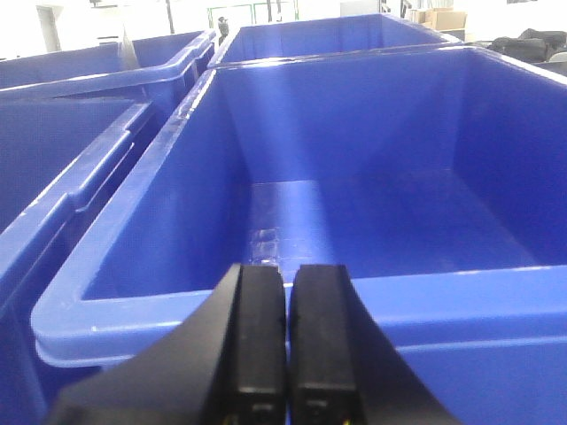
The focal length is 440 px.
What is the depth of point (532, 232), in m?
0.437
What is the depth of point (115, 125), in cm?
39.3
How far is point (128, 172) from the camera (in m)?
0.366
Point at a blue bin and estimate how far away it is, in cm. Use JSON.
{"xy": [290, 40], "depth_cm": 96.3}
